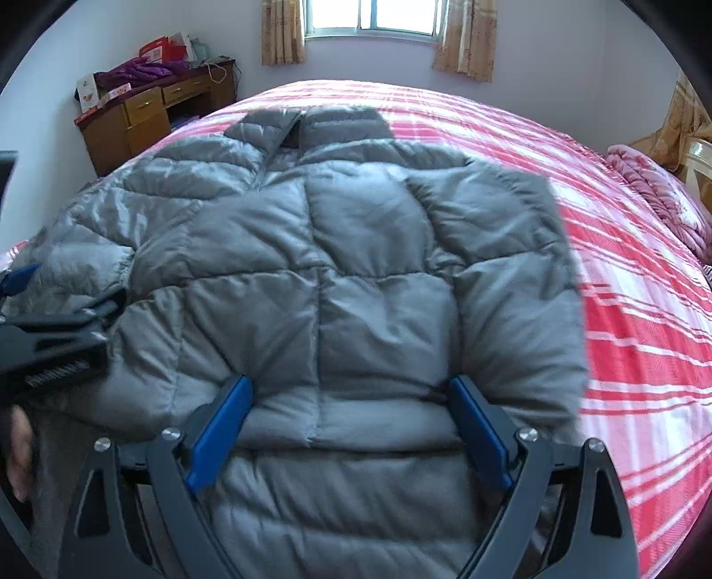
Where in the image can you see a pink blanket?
(658, 196)

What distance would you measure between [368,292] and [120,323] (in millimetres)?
129

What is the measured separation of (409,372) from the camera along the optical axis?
0.100m

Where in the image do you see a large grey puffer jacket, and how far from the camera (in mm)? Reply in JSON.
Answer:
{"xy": [356, 276], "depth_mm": 122}

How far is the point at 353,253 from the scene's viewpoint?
0.127 meters

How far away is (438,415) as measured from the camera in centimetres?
9.4

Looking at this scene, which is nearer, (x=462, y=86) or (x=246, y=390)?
(x=246, y=390)

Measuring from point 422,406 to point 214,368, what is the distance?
8.6 centimetres

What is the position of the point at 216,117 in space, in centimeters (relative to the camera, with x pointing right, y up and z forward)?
(-29.7, 42.2, 45.9)

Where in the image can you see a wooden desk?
(133,120)

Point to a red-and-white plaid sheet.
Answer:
(631, 285)

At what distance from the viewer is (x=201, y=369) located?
10.1 cm

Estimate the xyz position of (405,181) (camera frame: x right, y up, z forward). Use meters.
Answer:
(0.037, 0.078, 0.161)

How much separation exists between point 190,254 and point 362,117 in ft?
0.802

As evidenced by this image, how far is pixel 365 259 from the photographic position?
12.6 centimetres

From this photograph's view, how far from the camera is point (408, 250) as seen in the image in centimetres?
13.0

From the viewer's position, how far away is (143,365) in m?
0.095

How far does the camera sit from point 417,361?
0.335 ft

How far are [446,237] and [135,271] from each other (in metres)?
0.182

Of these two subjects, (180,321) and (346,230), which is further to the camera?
(346,230)

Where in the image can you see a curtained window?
(369, 17)

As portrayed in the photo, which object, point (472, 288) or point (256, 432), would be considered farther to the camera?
point (472, 288)
